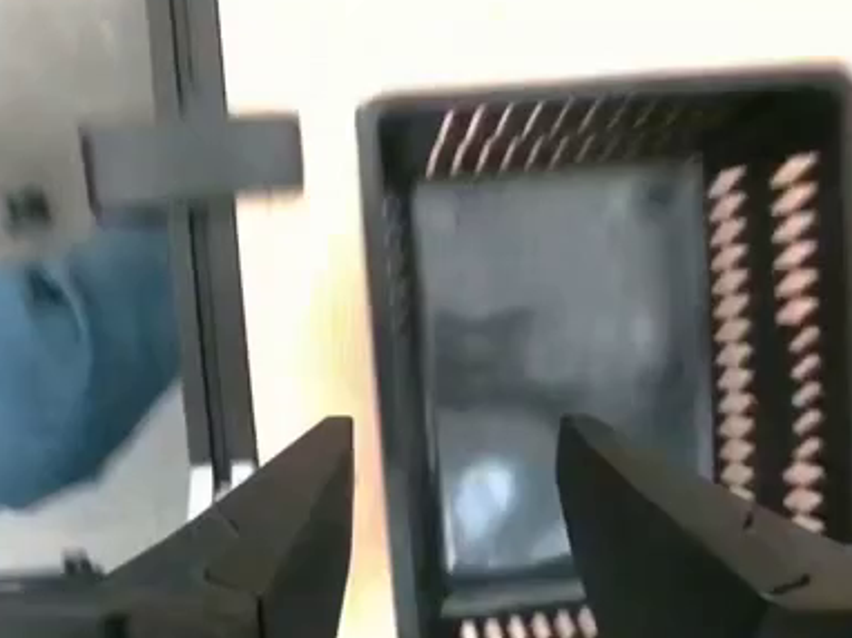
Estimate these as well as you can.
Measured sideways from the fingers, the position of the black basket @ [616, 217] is six centimetres right.
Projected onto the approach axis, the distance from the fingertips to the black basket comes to twelve centimetres.
